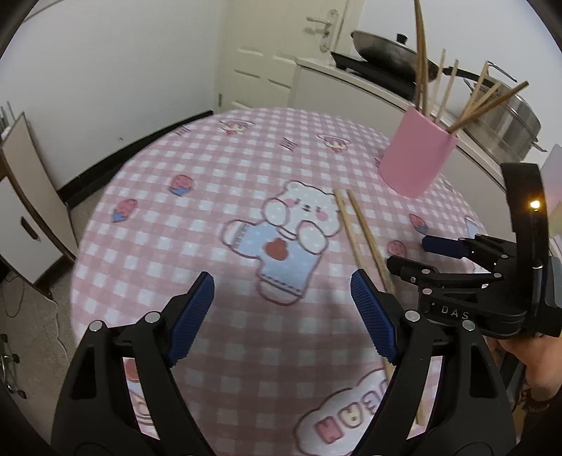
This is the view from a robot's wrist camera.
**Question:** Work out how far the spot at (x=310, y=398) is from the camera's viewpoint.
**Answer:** 104 mm

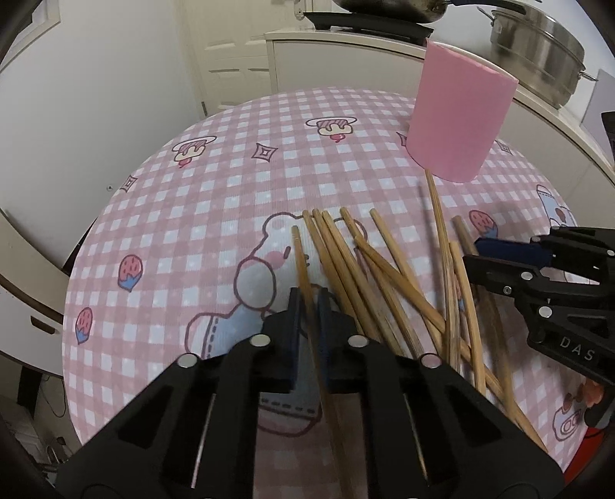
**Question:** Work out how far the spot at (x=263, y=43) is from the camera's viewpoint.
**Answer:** 816 mm

